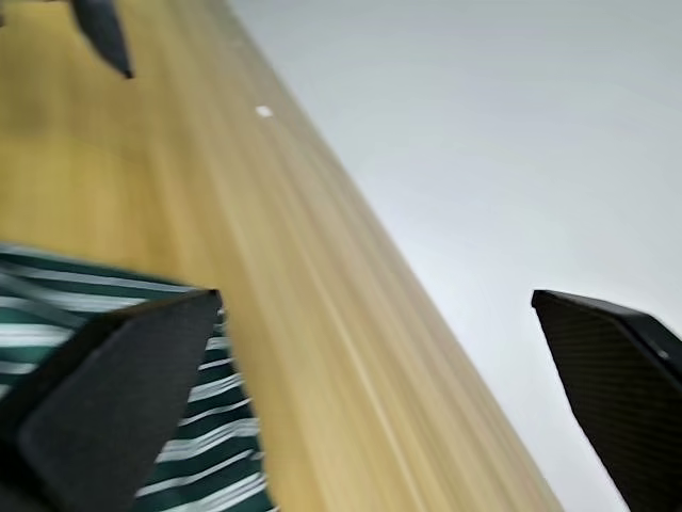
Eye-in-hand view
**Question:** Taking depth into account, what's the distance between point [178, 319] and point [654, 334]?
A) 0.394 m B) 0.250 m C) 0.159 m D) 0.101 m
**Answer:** D

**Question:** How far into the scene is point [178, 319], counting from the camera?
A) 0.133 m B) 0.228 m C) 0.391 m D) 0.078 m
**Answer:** D

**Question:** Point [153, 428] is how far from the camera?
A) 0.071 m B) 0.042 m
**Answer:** A

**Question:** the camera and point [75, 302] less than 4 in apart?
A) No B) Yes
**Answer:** A

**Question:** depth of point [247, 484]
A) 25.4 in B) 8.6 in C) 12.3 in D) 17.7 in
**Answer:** B

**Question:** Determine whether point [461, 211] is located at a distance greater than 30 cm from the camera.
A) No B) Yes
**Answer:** B

